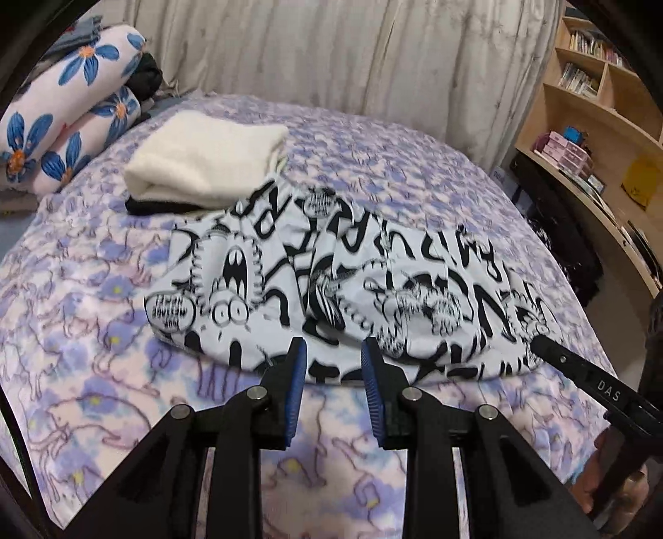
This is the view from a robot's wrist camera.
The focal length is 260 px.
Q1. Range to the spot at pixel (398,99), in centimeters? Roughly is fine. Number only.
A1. 109

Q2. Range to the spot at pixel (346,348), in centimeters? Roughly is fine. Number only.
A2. 26

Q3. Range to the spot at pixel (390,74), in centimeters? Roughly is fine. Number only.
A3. 98

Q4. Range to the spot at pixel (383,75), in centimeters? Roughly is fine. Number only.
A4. 98

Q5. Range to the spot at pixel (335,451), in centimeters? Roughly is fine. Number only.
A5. 19

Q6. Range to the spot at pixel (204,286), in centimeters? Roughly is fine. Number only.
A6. 23

